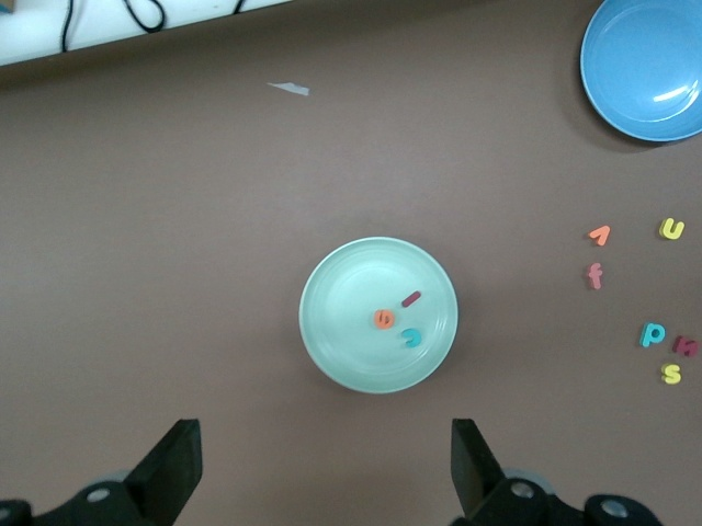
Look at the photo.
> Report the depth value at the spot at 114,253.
roughly 56.3 centimeters
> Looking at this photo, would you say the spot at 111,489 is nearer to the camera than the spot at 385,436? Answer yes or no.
yes
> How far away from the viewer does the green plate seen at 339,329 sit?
roughly 55.3 centimeters
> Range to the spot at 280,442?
roughly 57.1 centimeters
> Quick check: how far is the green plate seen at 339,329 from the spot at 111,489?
roughly 44.9 centimeters
